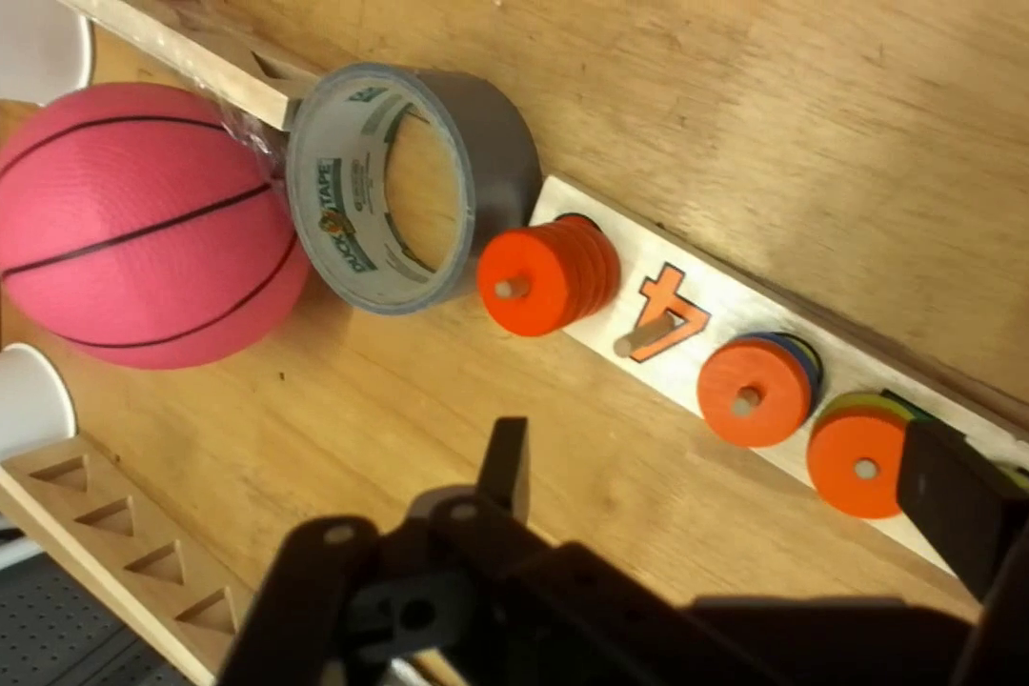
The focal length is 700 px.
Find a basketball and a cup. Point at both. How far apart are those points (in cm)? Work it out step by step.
Basketball: pixel (138, 230), depth ≈ 25.2 cm
Cup: pixel (15, 405), depth ≈ 46.7 cm
Offset across the image ≈ 23.4 cm
Depth offset = 46.7 − 25.2 = 21.5 cm
Straight-line distance = √(offset across the image² + depth offset²) = √(23.4² + 21.5²) = 31.8 cm
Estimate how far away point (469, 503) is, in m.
0.116
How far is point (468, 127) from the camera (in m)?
0.243
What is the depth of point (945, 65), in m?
0.210
